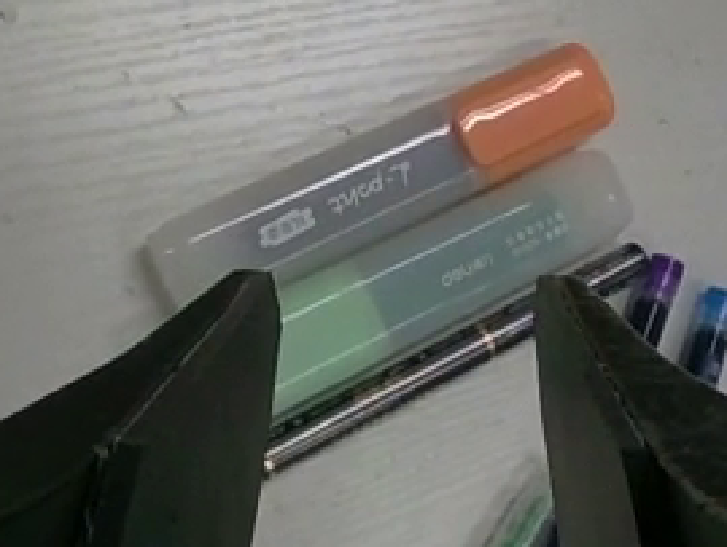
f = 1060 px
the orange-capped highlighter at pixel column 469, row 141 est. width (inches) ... 0.9
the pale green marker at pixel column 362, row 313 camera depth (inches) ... 9.1
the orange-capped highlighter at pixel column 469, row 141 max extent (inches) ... 4.5
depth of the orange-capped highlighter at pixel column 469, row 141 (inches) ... 9.6
